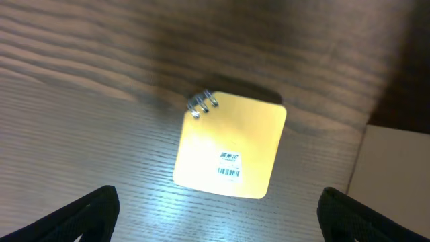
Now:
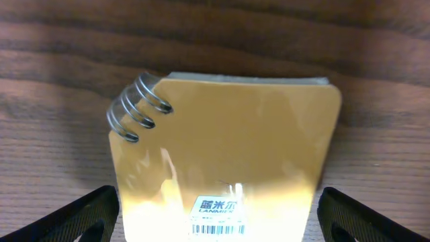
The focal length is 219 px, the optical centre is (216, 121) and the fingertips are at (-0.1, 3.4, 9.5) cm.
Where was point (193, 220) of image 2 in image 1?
[216, 165]
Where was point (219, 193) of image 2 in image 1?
[230, 149]
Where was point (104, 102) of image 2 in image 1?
[177, 96]
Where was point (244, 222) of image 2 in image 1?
[240, 169]
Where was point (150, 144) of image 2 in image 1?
[204, 120]
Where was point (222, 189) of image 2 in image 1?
[232, 148]
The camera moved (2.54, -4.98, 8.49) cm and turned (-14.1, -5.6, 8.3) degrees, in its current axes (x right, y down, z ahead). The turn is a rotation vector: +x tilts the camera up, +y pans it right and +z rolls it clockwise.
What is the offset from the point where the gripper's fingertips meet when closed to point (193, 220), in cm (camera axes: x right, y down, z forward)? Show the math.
Match in image 1: (216, 165)
Lens distortion: small
Corrected for the turn = (216, 165) rotated by (14.1, 5.6, -8.3) degrees = (240, 109)
Parallax in y = 109 − 220 = -111 px
Pixels from centre = 109 − 121 = -12 px
Depth = (focal length × move down − pixels from centre × move ahead) ÷ parallax = (219 × (-4.98) − (-12) × 8.49) ÷ (-111) = (-1090.62 − (-101.88)) ÷ (-111) = -988.74 ÷ (-111) = 8.9 cm
Right of the camera = (x − centre x) × depth ÷ focal length = (193 − 216) × 8.9 ÷ 219 = -0.9 cm
Down from the camera = (y − centre y) × depth ÷ focal length = (220 − 121) × 8.9 ÷ 219 = 4.0 cm
Offset = (right, down, depth) − fingertips = (-0.9, 4.0, 8.9) − (-0.1, 3.4, 9.5) = (-0.8, 0.6, -0.6) cm
Would the fingertips close on that exact spot? yes
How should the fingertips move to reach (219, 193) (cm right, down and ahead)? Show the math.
Match in image 1: (230, 149)
Lens distortion: small
Corrected for the turn = (230, 149) rotated by (14.1, 5.6, -8.3) degrees = (252, 91)
Parallax in y = 91 − 193 = -102 px
Pixels from centre = 91 − 121 = -30 px
Depth = (focal length × move down − pixels from centre × move ahead) ÷ parallax = (219 × (-4.98) − (-30) × 8.49) ÷ (-102) = (-1090.62 − (-254.7)) ÷ (-102) = -835.92 ÷ (-102) = 8.2 cm
Right of the camera = (x − centre x) × depth ÷ focal length = (219 − 216) × 8.2 ÷ 219 = 0.1 cm
Down from the camera = (y − centre y) × depth ÷ focal length = (193 − 121) × 8.2 ÷ 219 = 2.7 cm
Offset = (right, down, depth) − fingertips = (0.1, 2.7, 8.2) − (-0.1, 3.4, 9.5) = (0.2, -0.7, -1.3) cm
Would the fingertips close on that exact spot? maybe
